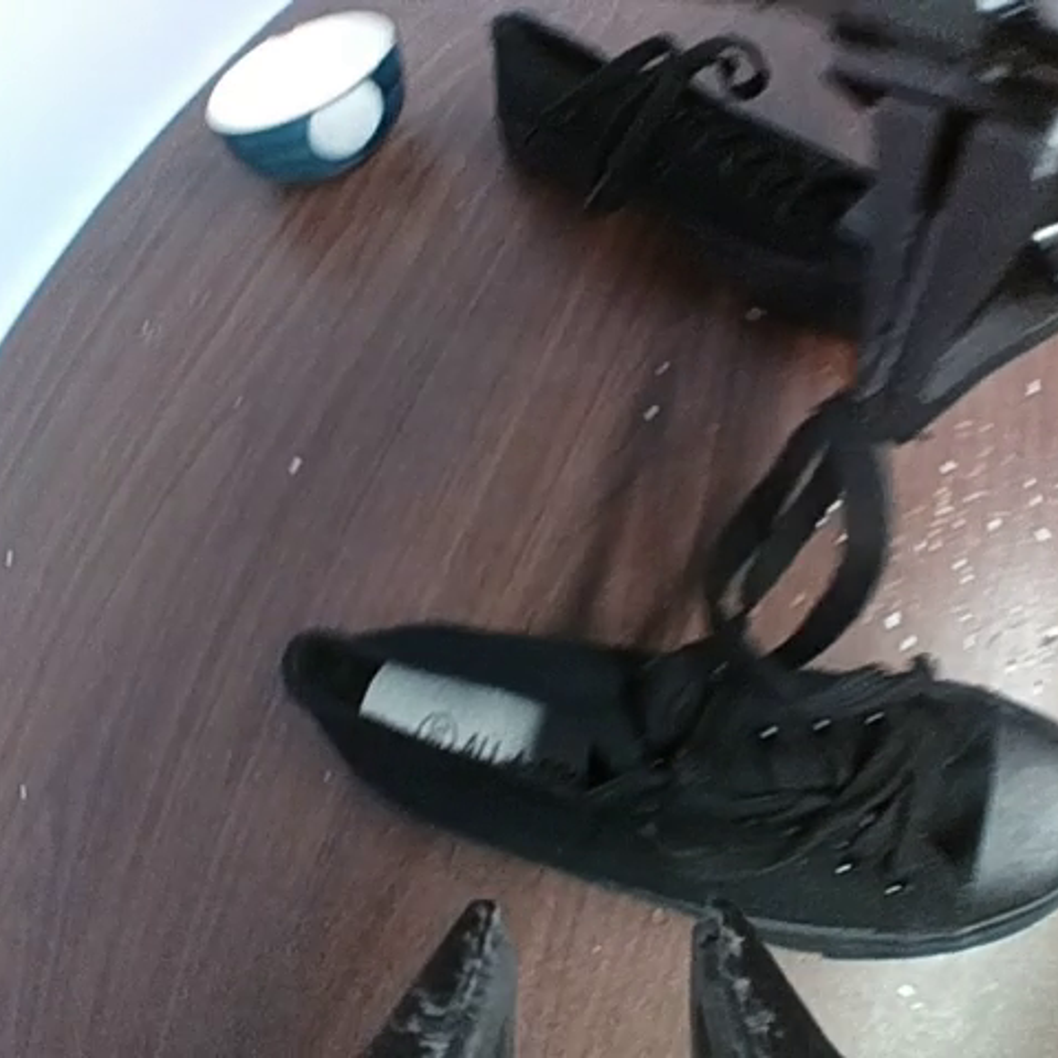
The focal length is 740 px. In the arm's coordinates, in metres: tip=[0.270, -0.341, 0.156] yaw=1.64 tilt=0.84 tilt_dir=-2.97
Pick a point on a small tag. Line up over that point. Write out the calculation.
Small tag: pixel (479, 721)
Spot straight below the gripper: (648, 895)
Error right in the image ≈ -0.043 m
Error up in the image ≈ 0.047 m
Image right, in the arm's axes = (cos(yaw), sin(yaw)) = (cos(1.64), sin(1.64)) = (-0.069, 0.998)
Image up, in the arm's axes = (-sin(yaw), cos(yaw)) = (-0.998, -0.069)
Move = error right × image right + error up × image up = -0.043 × (-0.069, 0.998) + 0.047 × (-0.998, -0.069) = (-0.044, -0.046) m
Target = tip + move = (0.270, -0.341) + (-0.044, -0.046) = (0.226, -0.387) m
Distance to move = √((-0.044)² + (-0.046)²) = 0.064 m
Lined up before the move (within 0.02 m)? 0.064 ≥ 0.02, so no
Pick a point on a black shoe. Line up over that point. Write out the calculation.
Black shoe: pixel (622, 131)
Spot straight below the gripper: (648, 895)
Error right in the image ≈ -0.002 m
Error up in the image ≈ 0.286 m
Image right, in the arm's axes = (cos(yaw), sin(yaw)) = (cos(1.64), sin(1.64)) = (-0.069, 0.998)
Image up, in the arm's axes = (-sin(yaw), cos(yaw)) = (-0.998, -0.069)
Move = error right × image right + error up × image up = -0.002 × (-0.069, 0.998) + 0.286 × (-0.998, -0.069) = (-0.285, -0.022) m
Target = tip + move = (0.270, -0.341) + (-0.285, -0.022) = (-0.015, -0.363) m
Distance to move = √((-0.285)² + (-0.022)²) = 0.286 m
Lined up before the move (within 0.02 m)? 0.286 ≥ 0.02, so no
